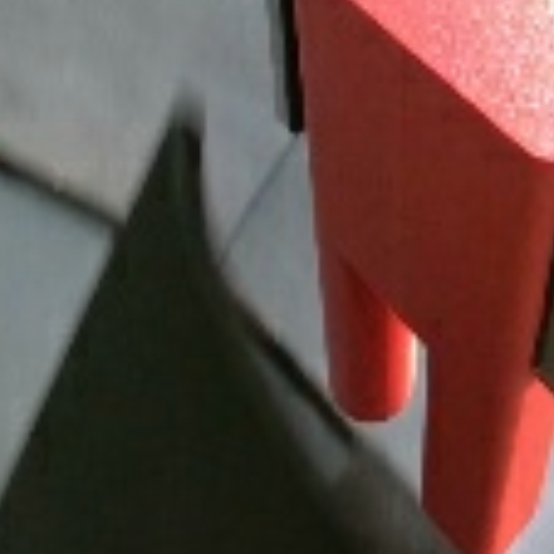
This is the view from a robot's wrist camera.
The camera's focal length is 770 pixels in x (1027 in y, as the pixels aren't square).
(1) Which has the larger depth value, point (178,478) or point (321,164)? Reply in plain English.
Solution: Comparing point (178,478) with point (321,164), the object at greater depth is point (321,164).
(2) how far between point (360,296) and point (350,154)
Reply in plain English.
Solution: Straight-line distance, point (360,296) to point (350,154): 4 cm.
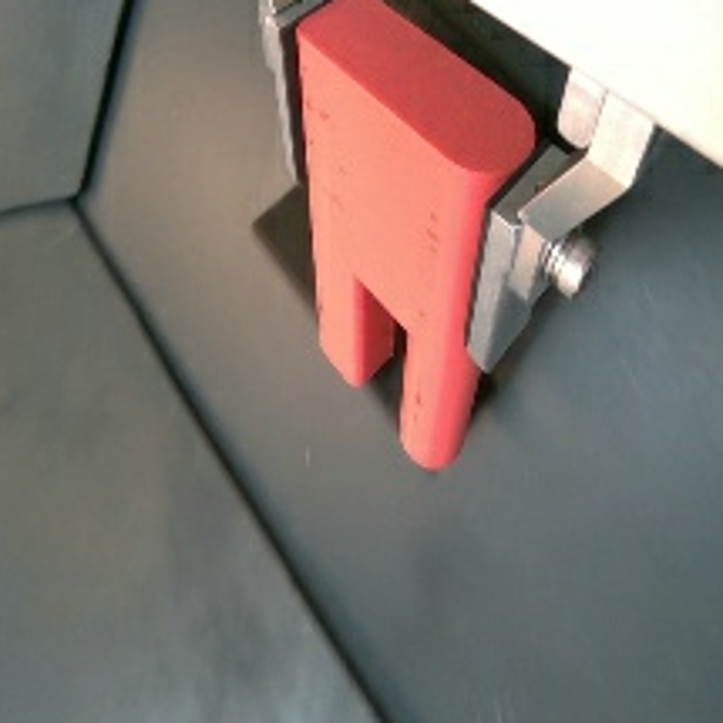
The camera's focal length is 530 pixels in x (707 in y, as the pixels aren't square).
(3) Which has the larger depth value, point (388,79) or point (267,122)? Reply in plain English.
Solution: Comparing point (388,79) with point (267,122), the object at greater depth is point (267,122).
(4) how far between point (573,213) and point (105,28)
Reply in plain English.
Solution: Straight-line distance, point (573,213) to point (105,28): 34 cm.
